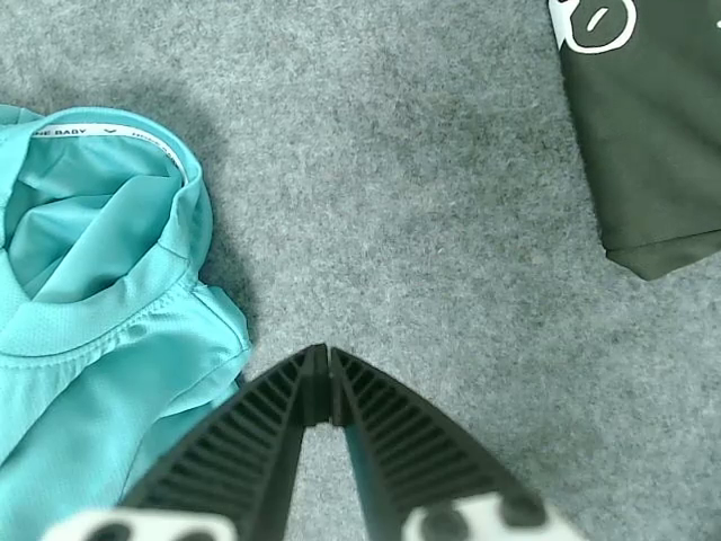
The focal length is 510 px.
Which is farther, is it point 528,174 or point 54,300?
point 528,174

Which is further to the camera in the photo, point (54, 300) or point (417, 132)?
point (417, 132)

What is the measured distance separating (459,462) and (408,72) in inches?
8.08

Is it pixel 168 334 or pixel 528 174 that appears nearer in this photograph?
pixel 168 334

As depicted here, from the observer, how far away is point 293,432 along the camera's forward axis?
0.108 meters

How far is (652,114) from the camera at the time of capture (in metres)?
0.238

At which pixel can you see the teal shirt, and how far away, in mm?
(90,294), 194 mm

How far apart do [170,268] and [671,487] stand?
0.856 ft

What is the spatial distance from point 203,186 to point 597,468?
23.7 centimetres

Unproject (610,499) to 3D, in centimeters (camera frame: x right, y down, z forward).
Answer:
(12.5, 11.4, 25.5)

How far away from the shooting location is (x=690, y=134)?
0.775 feet

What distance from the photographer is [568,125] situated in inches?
9.64

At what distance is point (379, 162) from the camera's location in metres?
0.252

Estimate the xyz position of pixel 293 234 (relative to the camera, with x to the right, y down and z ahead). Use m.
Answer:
(-0.033, -0.019, 0.257)

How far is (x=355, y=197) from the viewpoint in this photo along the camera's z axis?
0.254 m

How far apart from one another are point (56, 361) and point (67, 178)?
0.092 metres

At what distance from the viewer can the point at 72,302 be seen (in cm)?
18.6

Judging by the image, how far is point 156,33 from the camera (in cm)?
25.6
